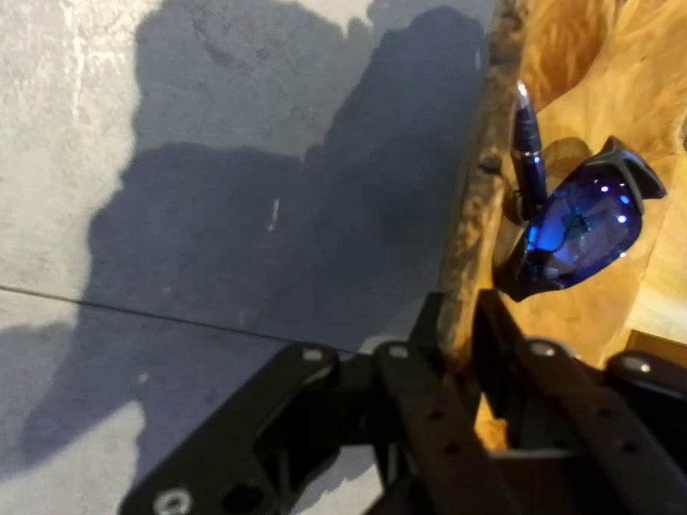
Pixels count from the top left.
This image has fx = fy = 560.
distance between the dark pen located at (528,158) and the surface at (409,500): 5.8 inches
estimated depth of the surface at (313,327): 9.7 inches
the dark pen located at (528,158) distance from lens: 7.9 inches
the surface at (636,379) depth from viewpoint: 4.5 inches
true distance the surface at (636,379) to the surface at (93,147): 6.2 inches
camera range to the surface at (386,102): 9.8 inches
measured depth of the surface at (459,488): 3.0 inches
farther target (the surface at (171,422), the surface at (409,500)): the surface at (171,422)
